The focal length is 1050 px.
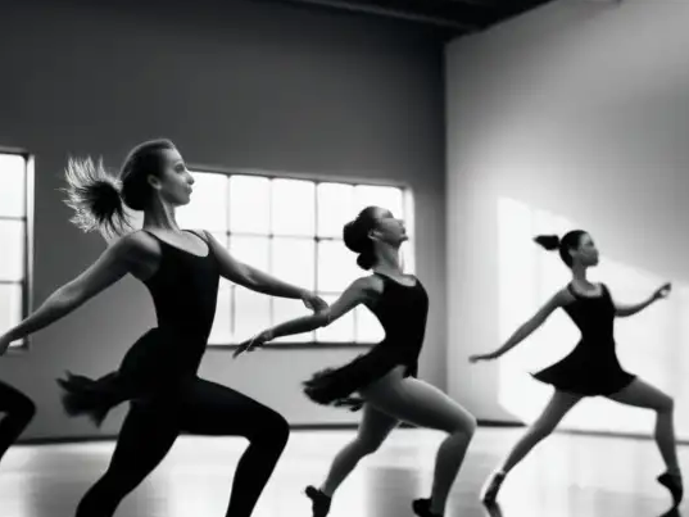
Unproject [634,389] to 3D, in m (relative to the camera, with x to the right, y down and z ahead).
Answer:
(1.46, 0.66, 5.20)

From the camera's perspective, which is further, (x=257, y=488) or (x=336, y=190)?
(x=336, y=190)

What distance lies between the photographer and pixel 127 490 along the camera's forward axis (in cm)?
295

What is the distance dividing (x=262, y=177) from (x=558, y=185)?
10.3 ft

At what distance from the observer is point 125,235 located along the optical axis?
9.83 feet

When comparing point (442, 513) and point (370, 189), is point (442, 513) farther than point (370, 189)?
No

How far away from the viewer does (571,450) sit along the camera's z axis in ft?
27.8

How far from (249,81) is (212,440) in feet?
12.4

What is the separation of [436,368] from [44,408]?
14.9 feet

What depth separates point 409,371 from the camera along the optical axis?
3.92 meters

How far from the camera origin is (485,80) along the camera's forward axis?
1201 centimetres

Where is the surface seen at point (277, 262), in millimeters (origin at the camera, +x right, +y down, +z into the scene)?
(-721, 46, 11411)

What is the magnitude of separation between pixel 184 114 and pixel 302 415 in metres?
3.37

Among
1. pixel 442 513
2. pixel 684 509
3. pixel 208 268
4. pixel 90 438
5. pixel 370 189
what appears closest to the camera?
pixel 208 268

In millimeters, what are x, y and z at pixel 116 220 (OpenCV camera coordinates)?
(-720, -120, 3344)

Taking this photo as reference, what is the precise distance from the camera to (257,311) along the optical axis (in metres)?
11.4

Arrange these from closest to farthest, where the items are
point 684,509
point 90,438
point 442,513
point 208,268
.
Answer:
point 208,268 → point 442,513 → point 684,509 → point 90,438

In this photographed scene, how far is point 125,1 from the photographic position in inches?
416

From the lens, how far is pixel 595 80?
34.6 ft

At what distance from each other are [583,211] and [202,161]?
391cm

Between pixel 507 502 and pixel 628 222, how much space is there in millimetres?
5321

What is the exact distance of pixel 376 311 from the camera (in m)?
3.89

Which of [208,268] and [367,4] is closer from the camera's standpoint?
[208,268]
